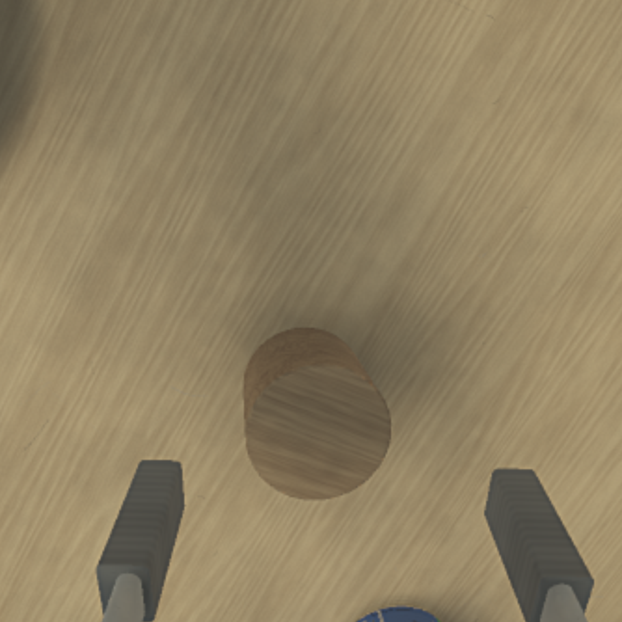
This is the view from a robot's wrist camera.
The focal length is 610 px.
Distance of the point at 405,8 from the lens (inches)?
Approx. 10.3 in

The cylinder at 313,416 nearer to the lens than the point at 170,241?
Yes

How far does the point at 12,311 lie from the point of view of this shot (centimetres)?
Approx. 26.9 cm

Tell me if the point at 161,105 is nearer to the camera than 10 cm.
No

